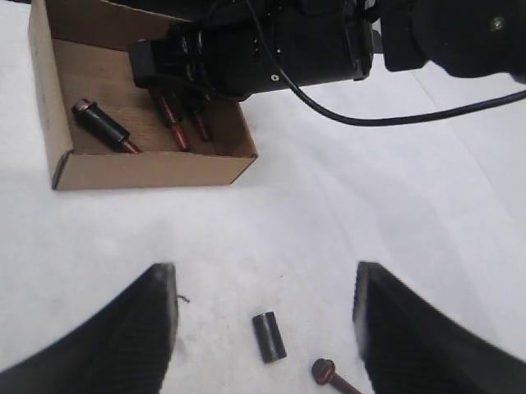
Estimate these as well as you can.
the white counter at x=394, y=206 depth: 478 millimetres.
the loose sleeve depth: 295 millimetres.
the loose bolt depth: 305 millimetres.
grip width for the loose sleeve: 18 millimetres.
